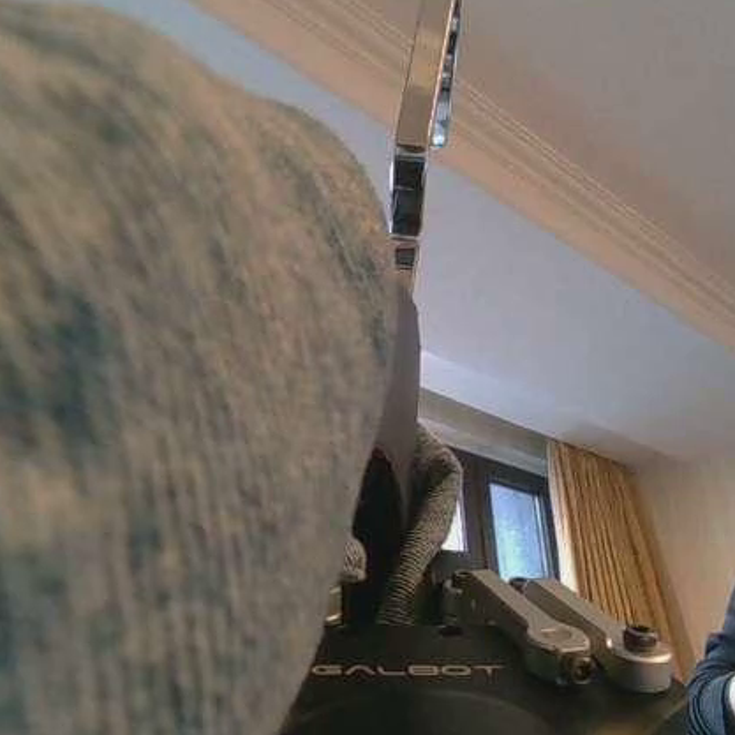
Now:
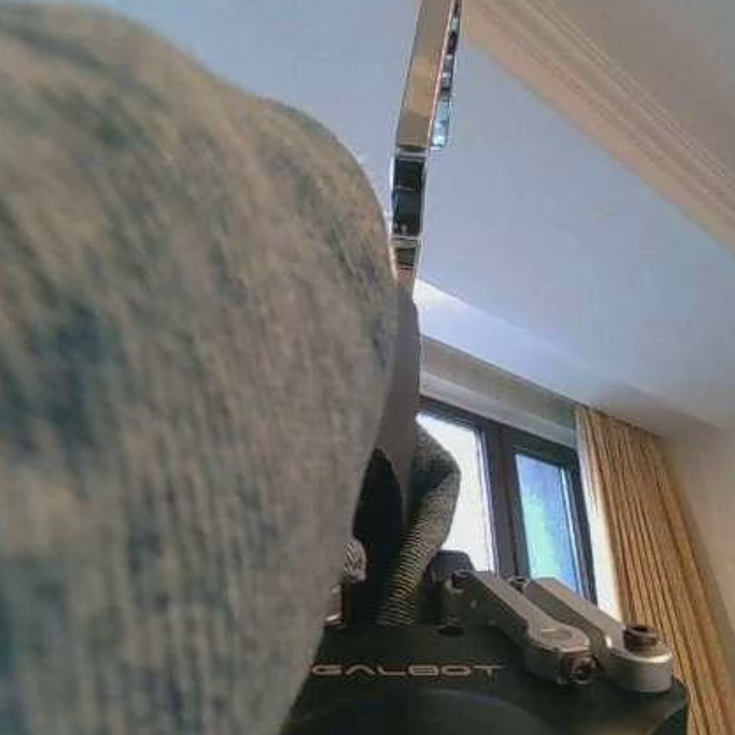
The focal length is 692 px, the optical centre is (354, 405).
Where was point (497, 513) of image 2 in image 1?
[467, 539]
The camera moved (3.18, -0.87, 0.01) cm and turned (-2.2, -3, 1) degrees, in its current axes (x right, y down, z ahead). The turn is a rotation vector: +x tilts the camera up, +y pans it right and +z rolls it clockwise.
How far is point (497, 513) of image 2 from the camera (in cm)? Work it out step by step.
Match in image 1: (467, 539)
Lens distortion: small
Corrected for the turn = (467, 539) rotated by (2.2, 3, -1) degrees = (506, 511)
Shift in x = 506 − 497 = 9 px, too small to triangulate
Depth by eye ≈ 274.0 cm
